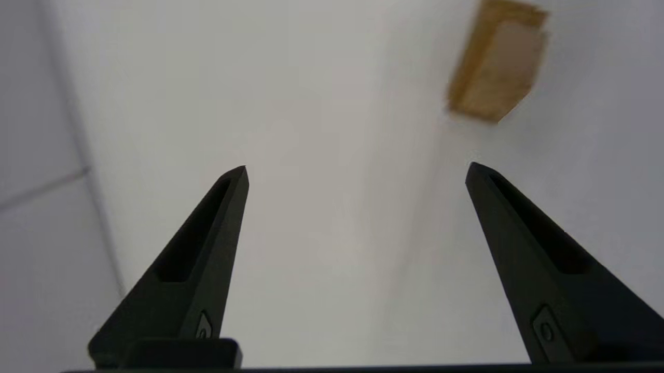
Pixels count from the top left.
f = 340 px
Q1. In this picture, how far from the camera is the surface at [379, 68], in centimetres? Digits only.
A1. 23.7

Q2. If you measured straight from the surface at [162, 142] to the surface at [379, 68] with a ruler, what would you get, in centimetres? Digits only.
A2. 22.9

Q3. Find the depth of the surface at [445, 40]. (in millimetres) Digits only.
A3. 216

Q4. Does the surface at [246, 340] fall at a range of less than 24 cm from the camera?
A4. No.

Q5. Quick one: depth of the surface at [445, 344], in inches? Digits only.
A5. 13.2

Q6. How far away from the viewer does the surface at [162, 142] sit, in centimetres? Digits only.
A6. 33.2

